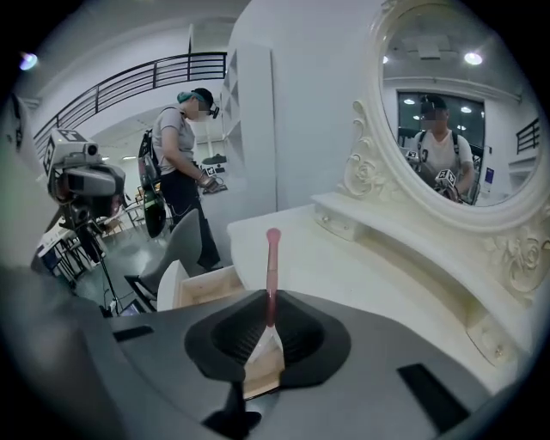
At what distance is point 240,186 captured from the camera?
1.062 metres

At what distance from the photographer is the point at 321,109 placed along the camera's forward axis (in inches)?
17.42

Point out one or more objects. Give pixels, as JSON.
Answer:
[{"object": "pink stick", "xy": [271, 252]}]

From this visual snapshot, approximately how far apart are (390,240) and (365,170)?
0.224m

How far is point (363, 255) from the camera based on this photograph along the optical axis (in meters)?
0.297

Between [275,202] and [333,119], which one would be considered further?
[275,202]

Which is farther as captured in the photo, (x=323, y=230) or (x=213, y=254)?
(x=213, y=254)

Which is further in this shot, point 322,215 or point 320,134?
point 320,134

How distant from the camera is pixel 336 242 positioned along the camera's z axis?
0.354 metres

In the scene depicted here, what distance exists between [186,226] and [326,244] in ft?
1.796

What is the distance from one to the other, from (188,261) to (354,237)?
688 millimetres

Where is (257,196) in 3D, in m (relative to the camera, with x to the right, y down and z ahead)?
(-0.124, -0.245, 1.021)

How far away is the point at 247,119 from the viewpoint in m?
0.734

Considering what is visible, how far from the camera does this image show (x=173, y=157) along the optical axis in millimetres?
596

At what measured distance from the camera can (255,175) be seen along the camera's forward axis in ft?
3.079

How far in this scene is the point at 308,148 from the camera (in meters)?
0.611

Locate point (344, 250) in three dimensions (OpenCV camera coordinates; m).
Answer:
(0.194, 0.064, 0.323)

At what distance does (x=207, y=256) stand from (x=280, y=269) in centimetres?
97.6
